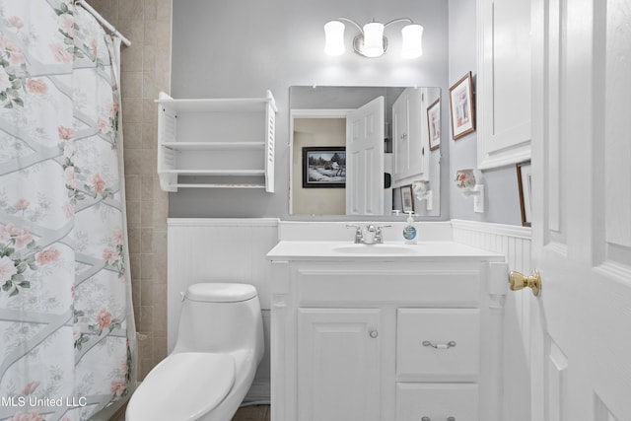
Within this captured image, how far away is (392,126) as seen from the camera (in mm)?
1890

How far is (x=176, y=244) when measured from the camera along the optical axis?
1.93 metres

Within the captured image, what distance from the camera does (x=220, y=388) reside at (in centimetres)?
126

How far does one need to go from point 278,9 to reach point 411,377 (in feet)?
6.43

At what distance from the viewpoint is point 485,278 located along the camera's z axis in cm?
133

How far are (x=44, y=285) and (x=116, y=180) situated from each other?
2.30 feet

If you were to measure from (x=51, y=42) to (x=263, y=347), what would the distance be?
1572 millimetres

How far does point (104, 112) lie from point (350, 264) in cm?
137

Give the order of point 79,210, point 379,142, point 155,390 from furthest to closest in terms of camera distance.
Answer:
point 379,142 > point 79,210 > point 155,390

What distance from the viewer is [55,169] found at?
1.21m

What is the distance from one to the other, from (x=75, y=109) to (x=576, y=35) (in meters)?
1.76

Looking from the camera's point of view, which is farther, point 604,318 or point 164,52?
point 164,52

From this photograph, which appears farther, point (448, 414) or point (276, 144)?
point (276, 144)

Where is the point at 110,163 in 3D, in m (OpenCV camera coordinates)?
(-1.00, -0.23, 1.71)

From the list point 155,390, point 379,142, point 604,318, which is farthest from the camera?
point 379,142

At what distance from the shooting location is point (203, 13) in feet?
6.41

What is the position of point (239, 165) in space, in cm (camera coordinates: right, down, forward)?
(-43, -25, 195)

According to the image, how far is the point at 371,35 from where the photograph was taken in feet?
6.07

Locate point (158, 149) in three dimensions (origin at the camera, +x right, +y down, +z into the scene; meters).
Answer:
(-0.80, -0.31, 1.78)

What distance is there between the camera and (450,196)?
1.93m

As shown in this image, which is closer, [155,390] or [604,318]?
[604,318]

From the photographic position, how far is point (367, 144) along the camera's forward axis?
6.20ft

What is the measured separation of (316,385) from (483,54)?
153cm
